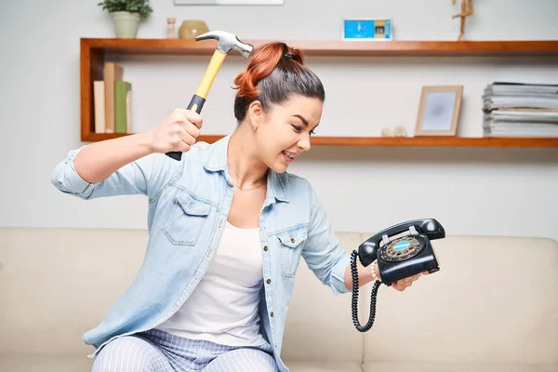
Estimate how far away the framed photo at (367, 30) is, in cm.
288.5
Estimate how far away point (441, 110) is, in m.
2.90
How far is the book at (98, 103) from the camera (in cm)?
288.7
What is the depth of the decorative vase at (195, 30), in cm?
287.7
